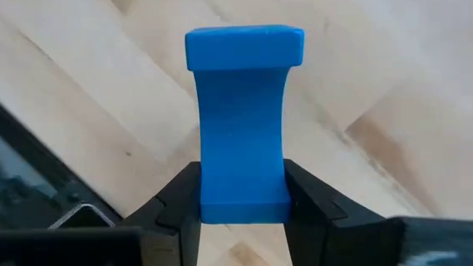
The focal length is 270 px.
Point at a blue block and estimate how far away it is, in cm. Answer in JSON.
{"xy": [241, 57], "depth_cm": 7.9}
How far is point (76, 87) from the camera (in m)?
0.164
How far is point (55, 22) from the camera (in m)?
0.156
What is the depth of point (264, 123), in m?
0.090
